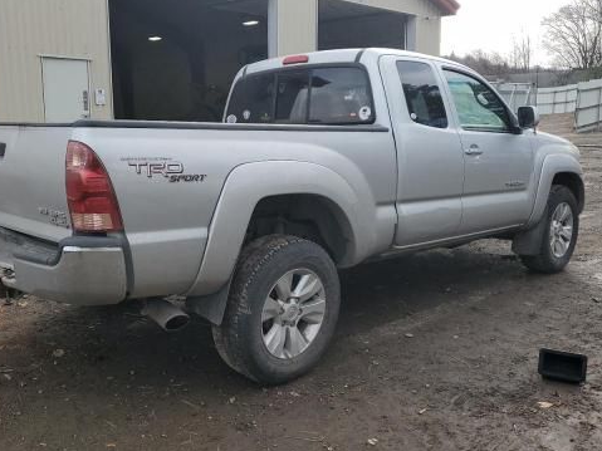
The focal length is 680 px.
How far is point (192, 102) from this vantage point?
2463 centimetres

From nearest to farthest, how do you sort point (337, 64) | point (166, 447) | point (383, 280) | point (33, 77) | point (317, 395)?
point (166, 447) → point (317, 395) → point (337, 64) → point (383, 280) → point (33, 77)

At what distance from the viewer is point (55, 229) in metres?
3.31

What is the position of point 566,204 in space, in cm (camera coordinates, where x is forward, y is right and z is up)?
(662, 252, 20)

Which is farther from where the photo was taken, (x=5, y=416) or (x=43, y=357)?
(x=43, y=357)

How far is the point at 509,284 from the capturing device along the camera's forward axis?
627cm

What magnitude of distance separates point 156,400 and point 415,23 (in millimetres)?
17069

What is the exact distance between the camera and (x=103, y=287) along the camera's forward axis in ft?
10.4

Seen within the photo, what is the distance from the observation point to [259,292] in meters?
3.74

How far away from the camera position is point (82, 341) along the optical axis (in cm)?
461

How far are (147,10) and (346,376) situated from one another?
18.6m

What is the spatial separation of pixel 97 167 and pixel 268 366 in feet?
4.89

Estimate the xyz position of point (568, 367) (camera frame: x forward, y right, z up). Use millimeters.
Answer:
(4100, 1580, -841)

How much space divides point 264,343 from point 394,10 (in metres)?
16.0

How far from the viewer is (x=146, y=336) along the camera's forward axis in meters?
4.77

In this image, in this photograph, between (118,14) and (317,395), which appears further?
(118,14)

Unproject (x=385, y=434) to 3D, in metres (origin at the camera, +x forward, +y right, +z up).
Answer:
(3.43, 0.42, -1.05)

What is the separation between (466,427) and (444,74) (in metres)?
2.93

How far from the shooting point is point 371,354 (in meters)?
4.48

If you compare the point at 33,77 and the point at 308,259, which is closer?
the point at 308,259

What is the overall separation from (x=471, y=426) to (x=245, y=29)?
72.2 feet

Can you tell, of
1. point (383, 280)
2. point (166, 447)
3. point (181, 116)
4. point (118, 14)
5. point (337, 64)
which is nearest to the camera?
point (166, 447)

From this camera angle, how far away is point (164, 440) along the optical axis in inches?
131
